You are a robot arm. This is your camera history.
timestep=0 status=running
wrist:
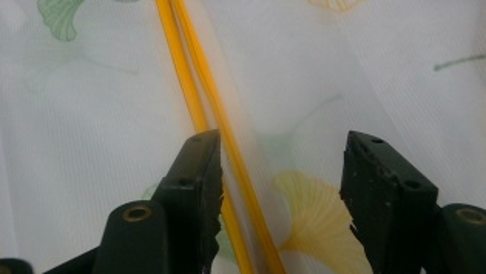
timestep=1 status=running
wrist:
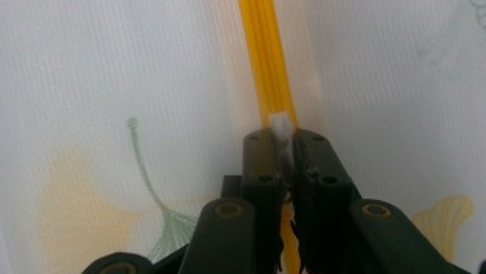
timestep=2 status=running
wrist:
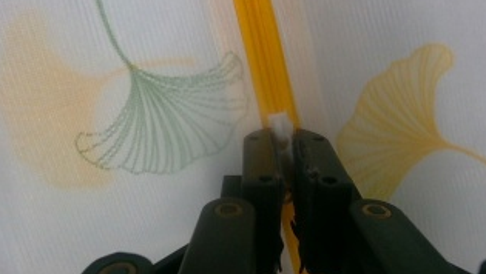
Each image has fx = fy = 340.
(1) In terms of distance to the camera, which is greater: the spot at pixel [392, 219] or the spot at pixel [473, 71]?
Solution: The spot at pixel [473, 71] is the farther one.
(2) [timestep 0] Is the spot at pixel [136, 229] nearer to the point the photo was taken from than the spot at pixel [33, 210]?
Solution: yes
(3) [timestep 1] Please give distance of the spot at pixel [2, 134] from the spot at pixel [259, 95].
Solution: It's about 9.6 centimeters.
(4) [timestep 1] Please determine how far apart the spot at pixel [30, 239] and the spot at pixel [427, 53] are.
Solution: I'd say 16.5 centimeters.
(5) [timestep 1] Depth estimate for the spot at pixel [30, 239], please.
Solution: 13.0 centimeters, roughly.
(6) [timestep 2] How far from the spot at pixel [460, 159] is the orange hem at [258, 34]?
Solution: roughly 9.1 centimeters
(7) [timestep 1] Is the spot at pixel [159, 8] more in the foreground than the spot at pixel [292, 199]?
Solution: no
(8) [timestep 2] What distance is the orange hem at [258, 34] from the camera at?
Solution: Roughly 11.9 centimeters.
